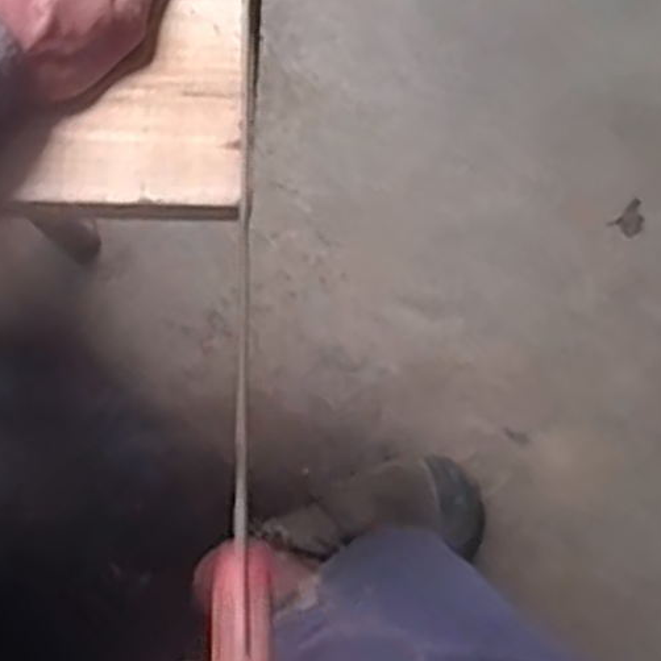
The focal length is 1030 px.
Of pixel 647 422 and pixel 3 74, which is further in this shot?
pixel 647 422

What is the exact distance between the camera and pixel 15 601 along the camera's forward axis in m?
0.839

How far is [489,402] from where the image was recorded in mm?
936

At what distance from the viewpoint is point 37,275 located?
0.889 m

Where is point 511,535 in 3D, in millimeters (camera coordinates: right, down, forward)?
(149, 171, 926)

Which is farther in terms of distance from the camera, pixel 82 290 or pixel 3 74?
pixel 82 290

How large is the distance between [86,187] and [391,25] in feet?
2.072

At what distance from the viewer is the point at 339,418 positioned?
932 millimetres

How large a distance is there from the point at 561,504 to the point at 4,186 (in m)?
0.638

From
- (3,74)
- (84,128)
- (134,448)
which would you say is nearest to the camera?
(3,74)

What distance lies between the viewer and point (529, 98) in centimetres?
98.4

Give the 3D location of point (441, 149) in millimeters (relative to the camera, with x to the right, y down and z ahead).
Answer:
(101, -171, 978)

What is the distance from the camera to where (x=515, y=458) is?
940 millimetres

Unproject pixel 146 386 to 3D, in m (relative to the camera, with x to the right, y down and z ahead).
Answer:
(-0.159, 0.047, 0.881)

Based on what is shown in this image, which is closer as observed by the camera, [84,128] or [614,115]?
[84,128]

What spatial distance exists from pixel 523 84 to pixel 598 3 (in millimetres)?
107

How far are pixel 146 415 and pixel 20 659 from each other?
0.218 meters

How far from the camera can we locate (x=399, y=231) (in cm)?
95.7

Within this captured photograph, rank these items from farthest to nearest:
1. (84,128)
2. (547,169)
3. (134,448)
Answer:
(547,169), (134,448), (84,128)

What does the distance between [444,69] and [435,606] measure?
0.555 metres

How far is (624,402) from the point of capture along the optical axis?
0.949m

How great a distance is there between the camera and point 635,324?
37.89 inches

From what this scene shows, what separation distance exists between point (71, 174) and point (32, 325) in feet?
1.571
